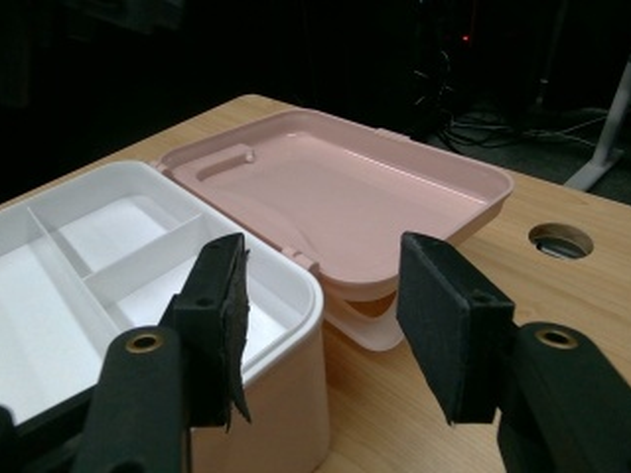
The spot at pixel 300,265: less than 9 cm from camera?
No.
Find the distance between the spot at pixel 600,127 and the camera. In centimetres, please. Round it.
184
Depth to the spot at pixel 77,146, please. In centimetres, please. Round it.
102
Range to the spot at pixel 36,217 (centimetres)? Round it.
27
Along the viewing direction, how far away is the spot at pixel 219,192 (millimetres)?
310
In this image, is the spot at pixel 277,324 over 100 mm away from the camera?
Yes.
